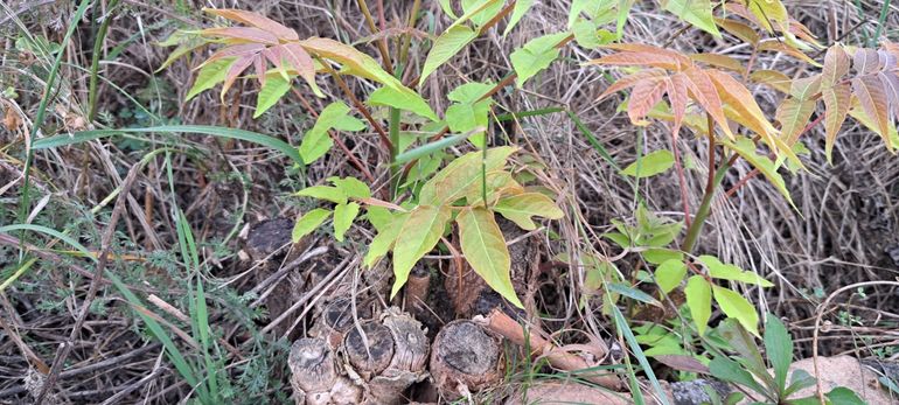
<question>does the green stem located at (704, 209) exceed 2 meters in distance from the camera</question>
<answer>No</answer>
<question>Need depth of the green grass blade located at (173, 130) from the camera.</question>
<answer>Approx. 0.853 meters</answer>
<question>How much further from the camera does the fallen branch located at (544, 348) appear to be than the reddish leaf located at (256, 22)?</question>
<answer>Approx. 0.127 meters</answer>
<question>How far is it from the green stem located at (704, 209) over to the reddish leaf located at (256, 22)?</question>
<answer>Approx. 0.449 meters</answer>
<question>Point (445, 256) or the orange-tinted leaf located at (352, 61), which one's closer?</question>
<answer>The orange-tinted leaf located at (352, 61)</answer>
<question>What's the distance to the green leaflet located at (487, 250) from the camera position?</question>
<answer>Approx. 0.772 meters</answer>
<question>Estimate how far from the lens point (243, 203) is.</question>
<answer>Approx. 1.074 meters</answer>
